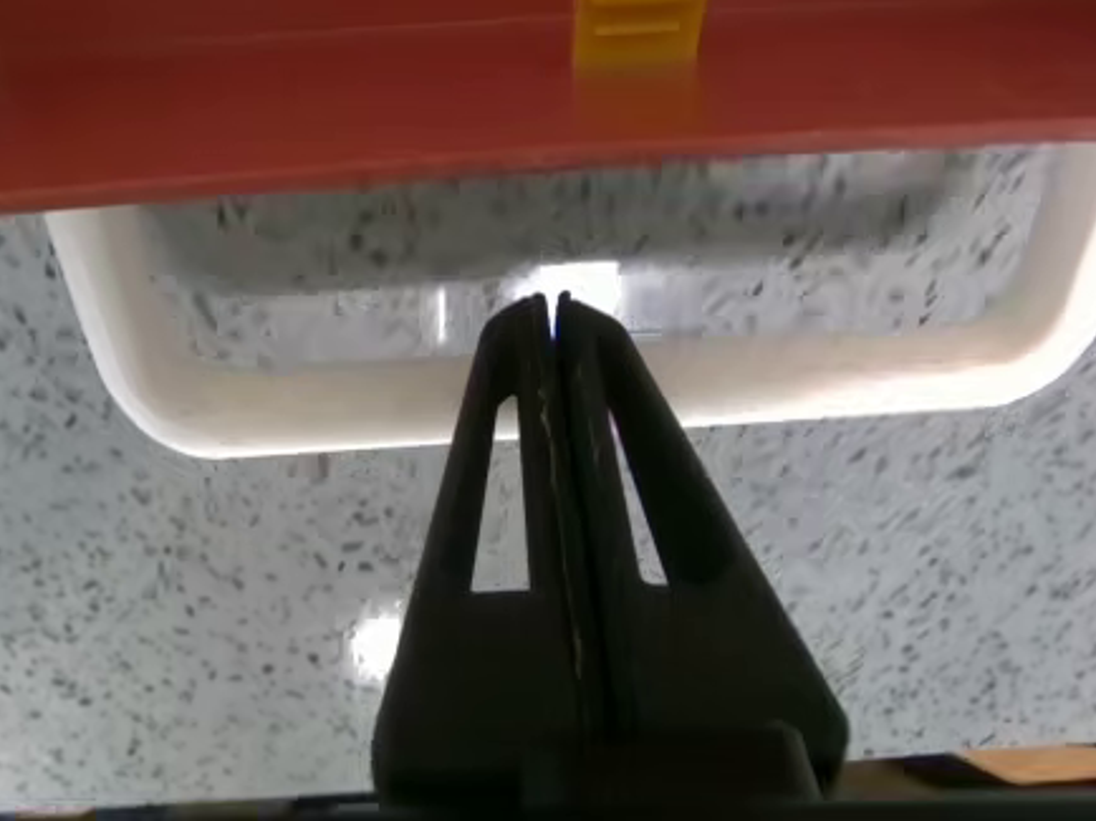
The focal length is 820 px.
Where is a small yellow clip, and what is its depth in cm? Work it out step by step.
Location: (642, 1)
Endpoints: (577, 16), (703, 16)
Size in the image = 703 - 577 = 126 px
True size ≈ 1.7 cm
Distance from the camera = focal length * true size / size in the image = 820 * 1.7 / 126 = 11.1 cm
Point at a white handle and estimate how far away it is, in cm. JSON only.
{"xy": [215, 413], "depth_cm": 15.4}
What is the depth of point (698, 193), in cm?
14.7
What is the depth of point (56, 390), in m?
0.161
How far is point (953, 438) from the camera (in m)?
0.180
